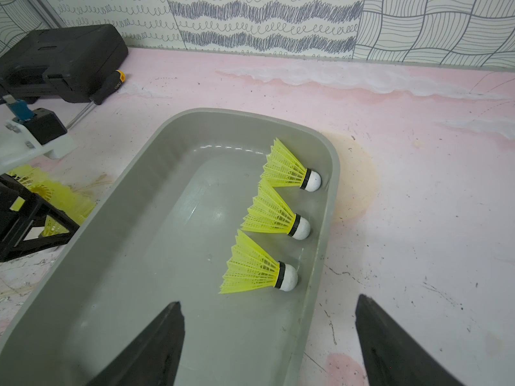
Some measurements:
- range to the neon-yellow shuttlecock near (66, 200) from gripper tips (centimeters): 40.1
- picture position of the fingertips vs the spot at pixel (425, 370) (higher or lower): higher
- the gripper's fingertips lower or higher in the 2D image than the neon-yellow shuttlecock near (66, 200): lower
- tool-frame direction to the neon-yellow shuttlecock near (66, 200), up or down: down
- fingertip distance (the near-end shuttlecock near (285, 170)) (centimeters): 19.3
